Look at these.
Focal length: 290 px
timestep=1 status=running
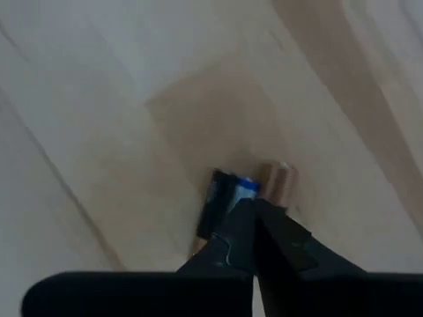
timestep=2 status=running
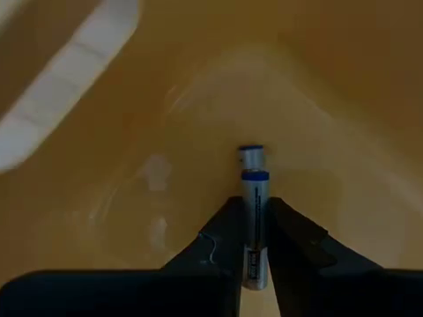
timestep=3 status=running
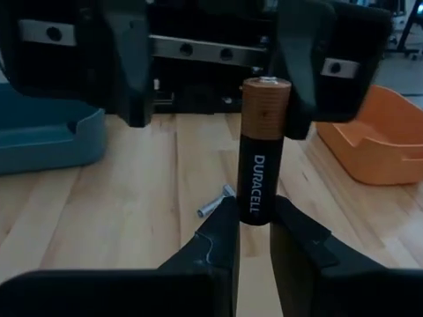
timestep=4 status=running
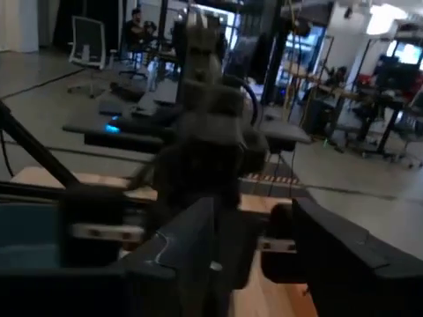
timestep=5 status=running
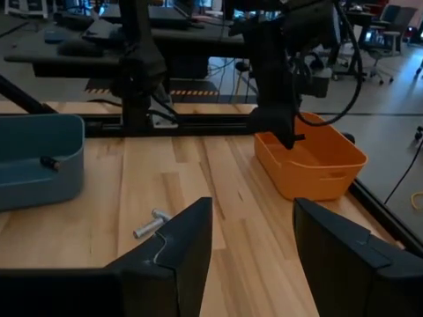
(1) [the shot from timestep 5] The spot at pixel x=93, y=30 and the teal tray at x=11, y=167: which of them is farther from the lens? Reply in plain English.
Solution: The farther one is the spot at pixel x=93, y=30.
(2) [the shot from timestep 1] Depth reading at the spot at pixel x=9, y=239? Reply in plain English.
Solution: Maybe 12.9 cm.
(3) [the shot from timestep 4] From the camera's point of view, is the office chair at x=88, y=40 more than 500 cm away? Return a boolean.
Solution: false
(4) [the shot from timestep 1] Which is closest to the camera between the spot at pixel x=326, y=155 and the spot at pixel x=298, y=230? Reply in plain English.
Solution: Looks like the spot at pixel x=298, y=230.
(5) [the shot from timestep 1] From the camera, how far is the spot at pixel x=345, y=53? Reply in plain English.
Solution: That's 12.0 cm.
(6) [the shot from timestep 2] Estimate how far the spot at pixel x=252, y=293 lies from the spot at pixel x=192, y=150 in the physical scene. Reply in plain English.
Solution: 5.7 cm
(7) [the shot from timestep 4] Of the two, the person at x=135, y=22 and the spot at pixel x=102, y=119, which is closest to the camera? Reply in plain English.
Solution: It's the spot at pixel x=102, y=119.
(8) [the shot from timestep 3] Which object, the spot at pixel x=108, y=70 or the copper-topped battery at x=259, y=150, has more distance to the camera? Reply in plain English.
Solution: The more distant is the spot at pixel x=108, y=70.
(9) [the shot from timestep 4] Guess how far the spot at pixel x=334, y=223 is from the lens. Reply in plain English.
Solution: It's roughly 7.9 cm from the lens.
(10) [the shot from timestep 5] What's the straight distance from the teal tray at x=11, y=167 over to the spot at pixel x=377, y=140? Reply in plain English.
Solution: The distance is about 285.7 cm.
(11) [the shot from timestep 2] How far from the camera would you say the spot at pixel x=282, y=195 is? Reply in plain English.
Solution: I'd say 11.1 cm.
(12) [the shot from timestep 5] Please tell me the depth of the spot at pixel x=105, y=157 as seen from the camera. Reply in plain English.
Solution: Roughly 51.8 cm from the viewpoint.
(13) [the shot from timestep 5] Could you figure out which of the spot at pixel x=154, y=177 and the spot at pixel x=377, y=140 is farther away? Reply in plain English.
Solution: The spot at pixel x=377, y=140 is the farther one.
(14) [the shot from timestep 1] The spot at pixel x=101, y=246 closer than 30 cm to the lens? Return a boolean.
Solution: true
